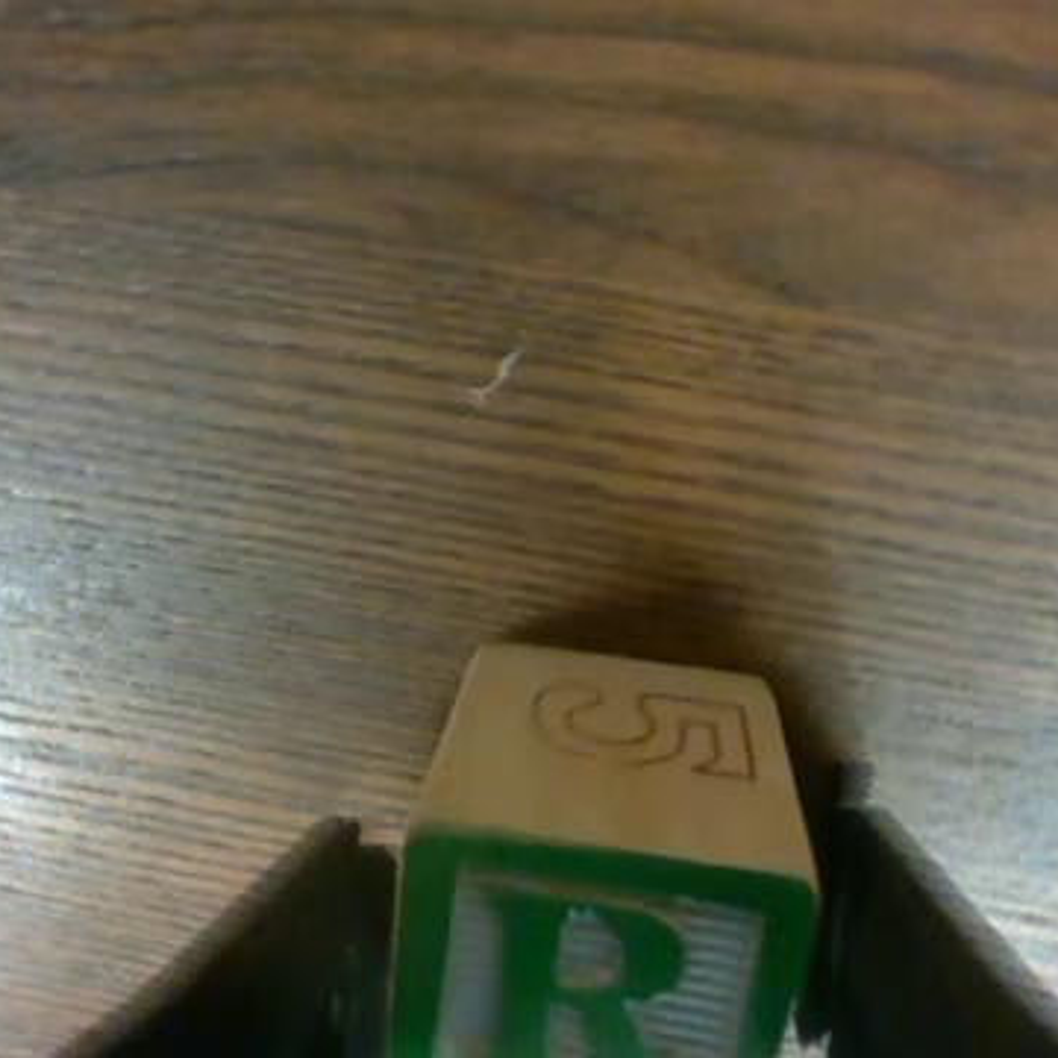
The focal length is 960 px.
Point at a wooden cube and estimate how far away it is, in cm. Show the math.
Position in the image: (612, 871)
Edge pixels: (407, 852), (809, 852)
Size in the image = 809 - 407 = 402 px
Real size: about 3.0 cm
Depth = focal length * real size / size in the image = 960 * 3.0 / 402 = 7.2 cm
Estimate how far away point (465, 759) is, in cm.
7.8
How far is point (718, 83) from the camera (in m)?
0.08
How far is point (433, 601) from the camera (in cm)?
9.7
